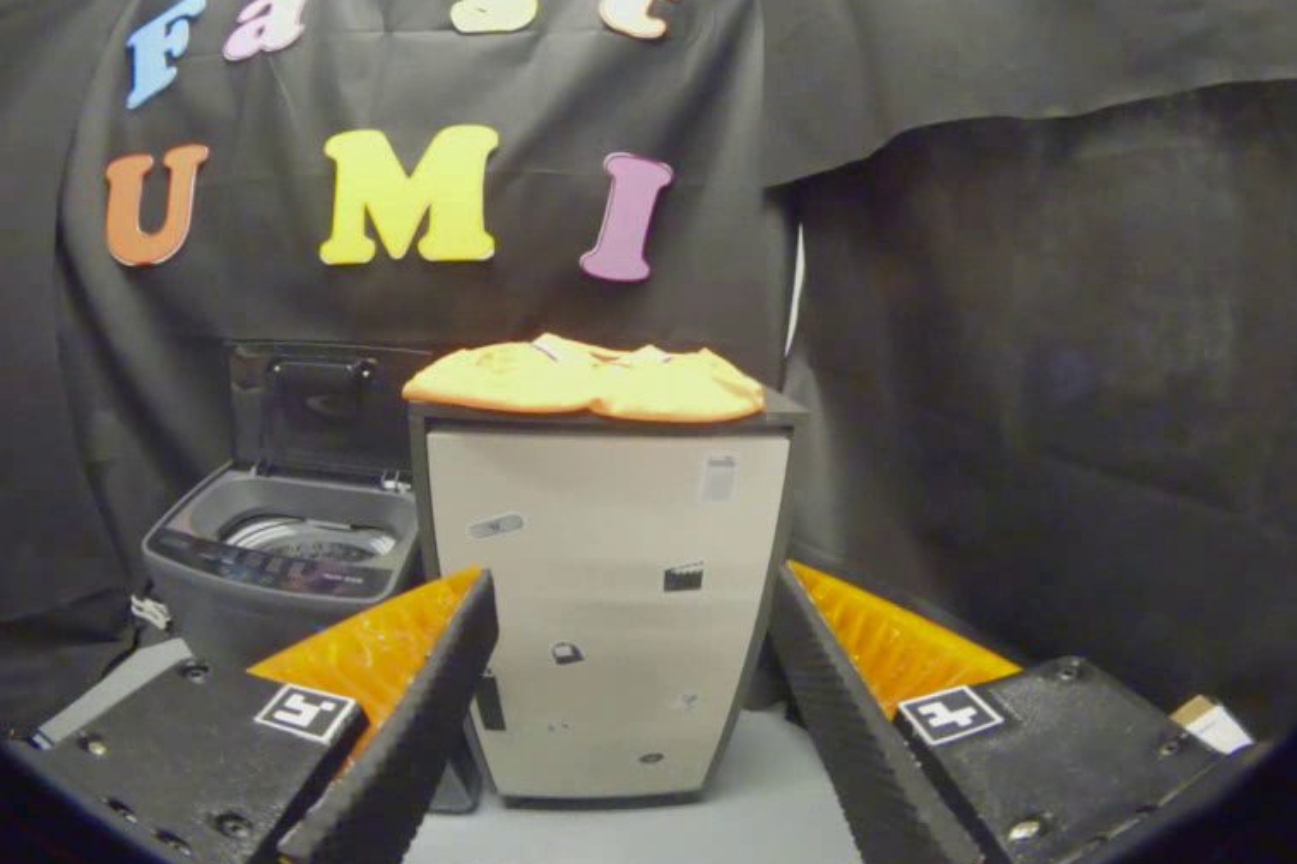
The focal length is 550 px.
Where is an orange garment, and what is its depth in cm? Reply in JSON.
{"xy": [610, 380], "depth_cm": 56.0}
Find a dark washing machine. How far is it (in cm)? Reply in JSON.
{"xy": [283, 543], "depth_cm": 65.4}
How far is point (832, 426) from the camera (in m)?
0.971
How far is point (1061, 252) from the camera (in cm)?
47.5
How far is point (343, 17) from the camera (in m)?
0.826
